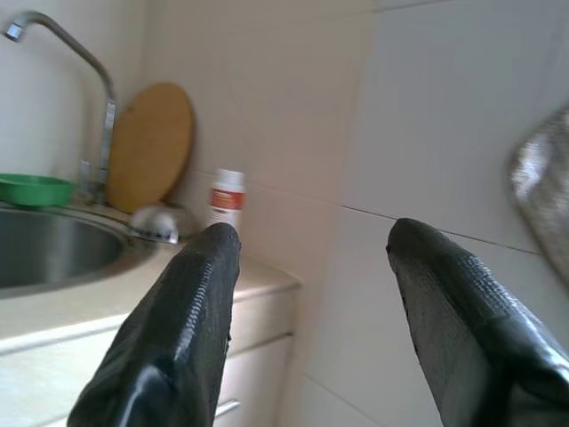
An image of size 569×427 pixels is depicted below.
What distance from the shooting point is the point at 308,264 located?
50.6cm

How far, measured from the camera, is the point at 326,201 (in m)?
0.491

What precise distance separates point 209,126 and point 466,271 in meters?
0.655

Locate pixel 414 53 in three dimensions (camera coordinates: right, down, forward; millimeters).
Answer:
(152, -182, 420)

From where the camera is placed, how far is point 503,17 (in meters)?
0.362

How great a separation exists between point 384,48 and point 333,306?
1.096ft

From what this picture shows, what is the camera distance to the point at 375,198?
0.444 meters

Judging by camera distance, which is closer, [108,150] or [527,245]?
[527,245]

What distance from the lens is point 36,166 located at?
2.441 ft

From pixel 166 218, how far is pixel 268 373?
293mm

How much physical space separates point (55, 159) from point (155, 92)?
25.6 cm

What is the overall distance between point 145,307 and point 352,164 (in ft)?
1.407

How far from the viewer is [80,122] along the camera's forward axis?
0.781 meters

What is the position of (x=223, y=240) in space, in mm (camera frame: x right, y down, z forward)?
(-14, 7, 84)

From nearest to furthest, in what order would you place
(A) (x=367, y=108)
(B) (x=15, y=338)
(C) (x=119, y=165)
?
(B) (x=15, y=338), (A) (x=367, y=108), (C) (x=119, y=165)

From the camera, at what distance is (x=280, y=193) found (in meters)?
0.546

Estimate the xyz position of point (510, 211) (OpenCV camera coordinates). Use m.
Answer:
(0.216, 0.002, 0.343)

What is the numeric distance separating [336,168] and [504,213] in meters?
0.207

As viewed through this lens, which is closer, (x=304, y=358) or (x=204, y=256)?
(x=204, y=256)

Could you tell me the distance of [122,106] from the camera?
827 mm

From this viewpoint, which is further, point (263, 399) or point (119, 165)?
point (119, 165)

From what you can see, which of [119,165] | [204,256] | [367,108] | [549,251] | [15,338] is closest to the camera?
[204,256]

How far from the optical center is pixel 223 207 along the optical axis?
530 millimetres
